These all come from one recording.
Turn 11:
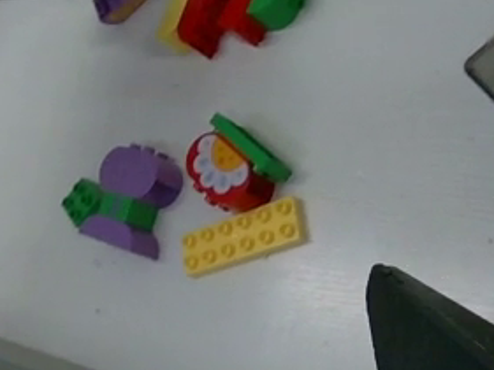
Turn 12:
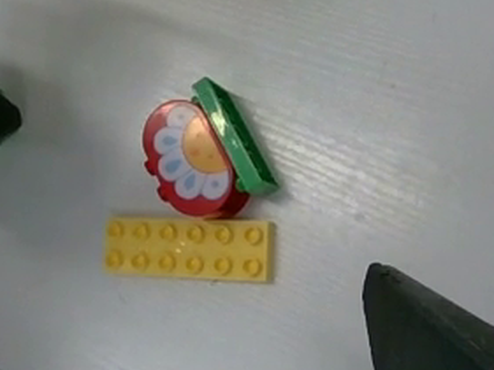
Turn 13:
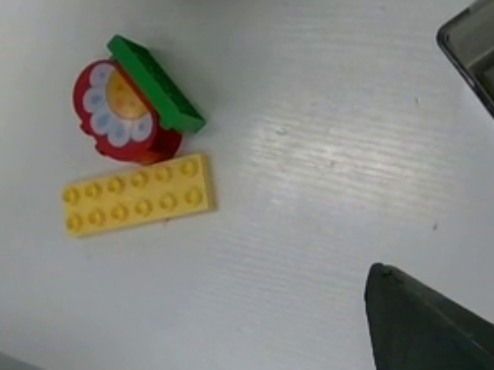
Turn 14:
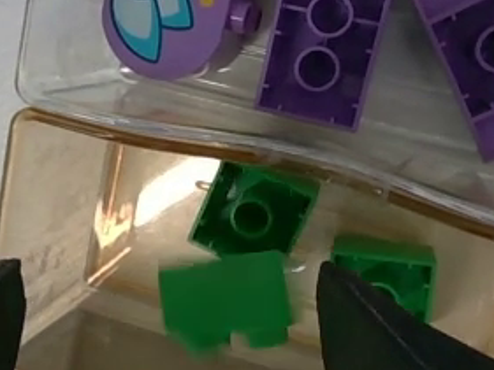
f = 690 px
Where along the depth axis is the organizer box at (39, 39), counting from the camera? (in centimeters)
24.6 centimetres.
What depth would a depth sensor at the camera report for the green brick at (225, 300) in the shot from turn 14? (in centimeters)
21.7 centimetres.
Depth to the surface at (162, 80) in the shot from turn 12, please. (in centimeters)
39.3 centimetres.
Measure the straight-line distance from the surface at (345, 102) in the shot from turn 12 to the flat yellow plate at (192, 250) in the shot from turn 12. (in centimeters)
11.1 centimetres.
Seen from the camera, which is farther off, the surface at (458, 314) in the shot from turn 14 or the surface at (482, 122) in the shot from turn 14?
The surface at (458, 314) in the shot from turn 14.
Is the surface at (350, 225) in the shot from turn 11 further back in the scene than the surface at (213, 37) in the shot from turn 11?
No.
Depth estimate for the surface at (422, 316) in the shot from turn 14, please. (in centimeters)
21.5 centimetres.
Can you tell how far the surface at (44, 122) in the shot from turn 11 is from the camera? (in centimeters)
65.4 centimetres.
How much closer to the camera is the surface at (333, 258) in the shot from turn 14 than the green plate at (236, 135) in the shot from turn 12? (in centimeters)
12.8 centimetres.
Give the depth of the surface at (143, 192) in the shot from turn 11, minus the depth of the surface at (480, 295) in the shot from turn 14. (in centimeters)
27.8 centimetres.
